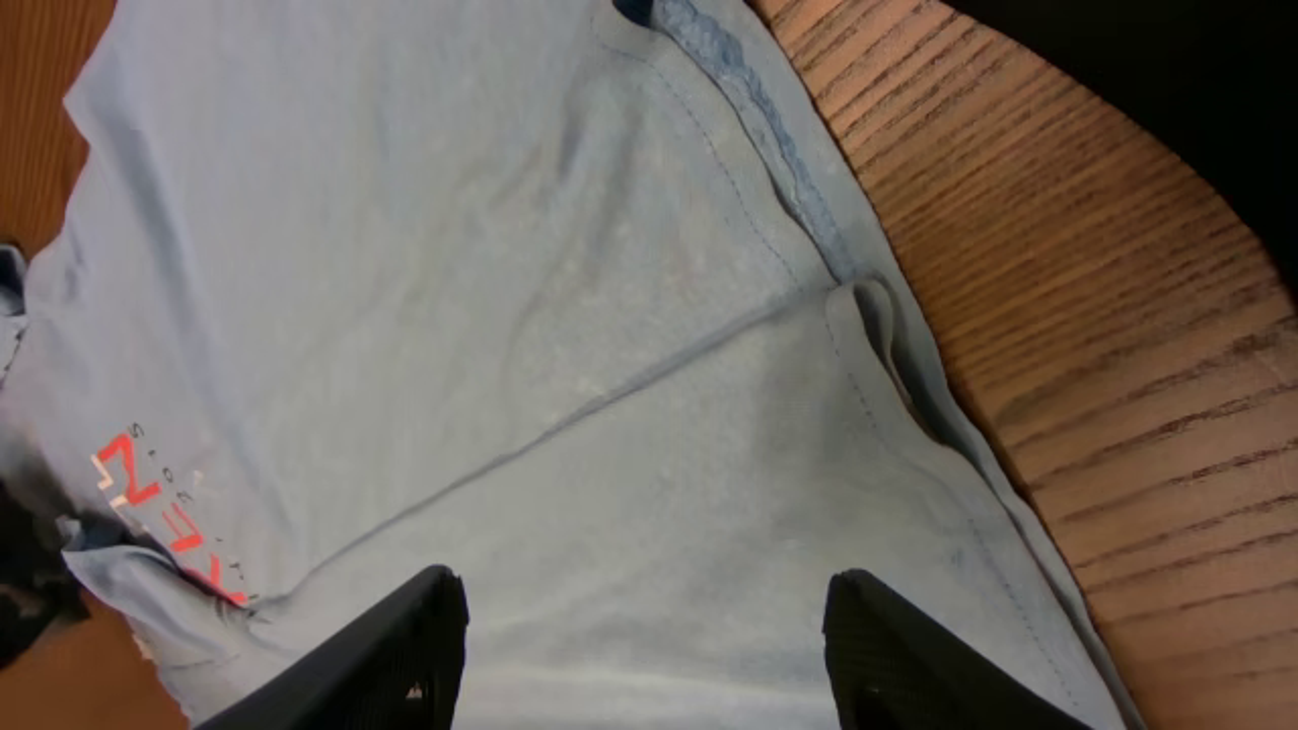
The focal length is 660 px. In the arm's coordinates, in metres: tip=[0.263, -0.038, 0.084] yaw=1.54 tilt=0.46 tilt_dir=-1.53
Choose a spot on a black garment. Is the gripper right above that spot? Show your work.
Black garment: pixel (1183, 59)
Where the gripper would land: (805, 352)
Gap right in the image ≈ 0.059 m
Gap up in the image ≈ 0.071 m
Image right, in the arm's axes = (cos(yaw), sin(yaw)) = (cos(1.54), sin(1.54)) = (0.031, 1.000)
Image up, in the arm's axes = (-sin(yaw), cos(yaw)) = (-1.000, 0.031)
Move = gap right × image right + gap up × image up = 0.059 × (0.031, 1.000) + 0.071 × (-1.000, 0.031) = (-0.069, 0.061) m
Goal = tip + move = (0.263, -0.038) + (-0.069, 0.061) = (0.194, 0.023) m
Length of the move = √((-0.069)² + 0.061²) = 0.092 m
Lined up (within 0.02 m)? 0.092 ≥ 0.02, so no
